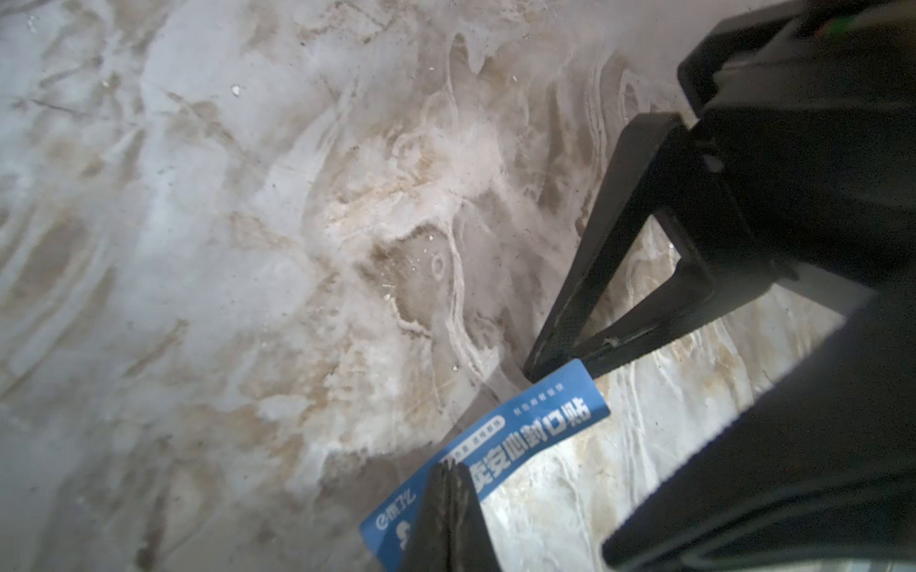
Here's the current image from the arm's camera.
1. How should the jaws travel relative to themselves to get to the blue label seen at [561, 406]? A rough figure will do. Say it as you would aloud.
Right three centimetres, up two centimetres, forward one centimetre.
